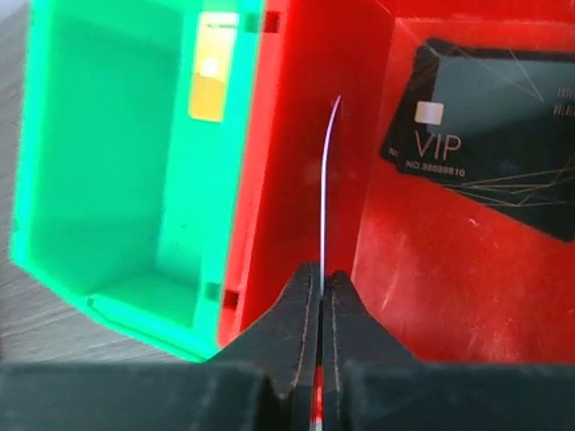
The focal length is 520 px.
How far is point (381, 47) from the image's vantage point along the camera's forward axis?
201 mm

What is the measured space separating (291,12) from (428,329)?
0.132 meters

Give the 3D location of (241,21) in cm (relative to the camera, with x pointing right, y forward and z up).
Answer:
(-1.4, 15.8, 5.8)

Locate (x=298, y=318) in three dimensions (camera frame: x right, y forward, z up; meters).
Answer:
(0.002, 0.103, -0.021)

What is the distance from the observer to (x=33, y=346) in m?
0.367

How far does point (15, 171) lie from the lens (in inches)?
14.74

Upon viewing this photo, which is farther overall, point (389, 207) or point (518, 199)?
point (389, 207)

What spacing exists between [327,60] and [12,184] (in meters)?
0.290

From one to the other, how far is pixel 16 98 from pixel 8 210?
0.077 meters

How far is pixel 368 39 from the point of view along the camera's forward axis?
7.54 inches

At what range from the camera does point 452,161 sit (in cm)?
20.1

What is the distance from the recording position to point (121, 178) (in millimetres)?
262

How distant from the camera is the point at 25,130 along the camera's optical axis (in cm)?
22.7

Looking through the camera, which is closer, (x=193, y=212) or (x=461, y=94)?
(x=461, y=94)

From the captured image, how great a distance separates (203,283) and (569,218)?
0.429 feet

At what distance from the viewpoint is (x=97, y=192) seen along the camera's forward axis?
25.4cm

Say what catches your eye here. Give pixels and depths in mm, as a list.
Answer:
- red bin (489,300): 195 mm
- green bin (104,165): 253 mm
- credit card (323,206): 183 mm
- black VIP cards (509,139): 189 mm

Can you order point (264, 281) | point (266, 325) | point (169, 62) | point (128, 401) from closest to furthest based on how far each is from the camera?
point (128, 401) → point (266, 325) → point (264, 281) → point (169, 62)
